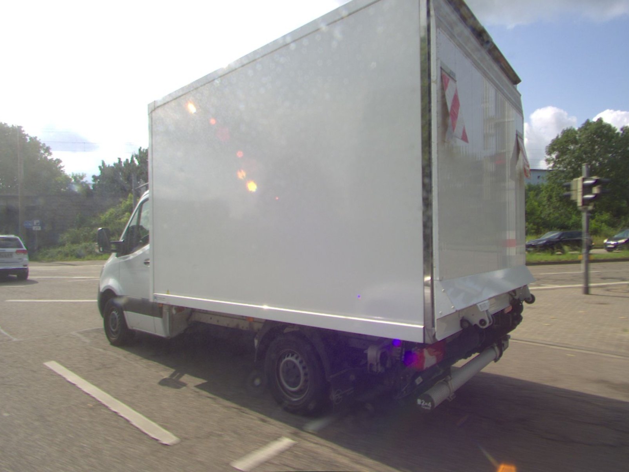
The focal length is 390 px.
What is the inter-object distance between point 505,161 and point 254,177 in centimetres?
272

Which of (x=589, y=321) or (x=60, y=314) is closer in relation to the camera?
(x=589, y=321)

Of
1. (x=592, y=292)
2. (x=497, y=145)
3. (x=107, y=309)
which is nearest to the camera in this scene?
(x=497, y=145)

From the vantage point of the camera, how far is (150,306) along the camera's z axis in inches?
174

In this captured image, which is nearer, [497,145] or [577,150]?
[497,145]

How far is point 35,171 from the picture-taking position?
70458mm

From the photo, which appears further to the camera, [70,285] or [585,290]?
[70,285]

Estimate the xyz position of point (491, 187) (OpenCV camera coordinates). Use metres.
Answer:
(1.76, -0.47, 3.85)

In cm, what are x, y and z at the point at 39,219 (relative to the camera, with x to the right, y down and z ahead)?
(-2462, -144, 3457)

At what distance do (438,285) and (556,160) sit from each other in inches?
1717

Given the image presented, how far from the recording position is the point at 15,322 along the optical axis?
7897mm

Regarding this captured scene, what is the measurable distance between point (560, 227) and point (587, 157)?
10802mm

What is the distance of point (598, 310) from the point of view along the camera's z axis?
29.4 feet

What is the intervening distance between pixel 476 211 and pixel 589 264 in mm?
21719

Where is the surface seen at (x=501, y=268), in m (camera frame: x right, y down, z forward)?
(1.98, 0.33, 4.08)

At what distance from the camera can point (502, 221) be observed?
13.5 feet

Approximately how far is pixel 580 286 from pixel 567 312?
5.62m

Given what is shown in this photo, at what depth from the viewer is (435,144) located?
2745 mm

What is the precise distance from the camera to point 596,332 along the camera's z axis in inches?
261

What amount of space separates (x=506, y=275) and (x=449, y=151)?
1884 mm

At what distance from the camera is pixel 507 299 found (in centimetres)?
376

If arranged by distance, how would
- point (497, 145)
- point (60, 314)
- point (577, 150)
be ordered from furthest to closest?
point (577, 150)
point (60, 314)
point (497, 145)

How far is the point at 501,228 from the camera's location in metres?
4.09
